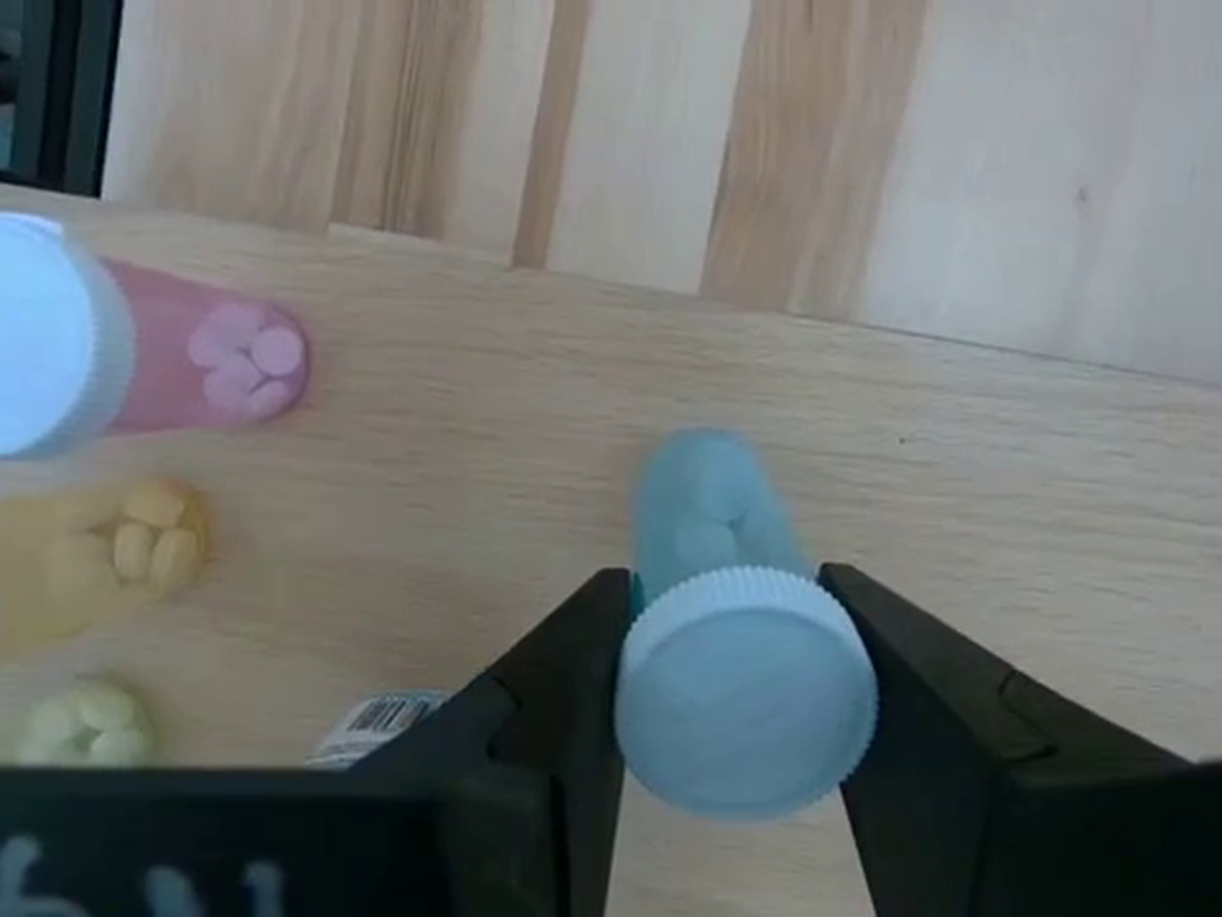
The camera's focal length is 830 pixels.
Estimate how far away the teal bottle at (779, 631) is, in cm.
8.1
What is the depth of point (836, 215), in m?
0.189
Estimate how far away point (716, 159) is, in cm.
18.9
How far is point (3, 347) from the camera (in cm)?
8.7
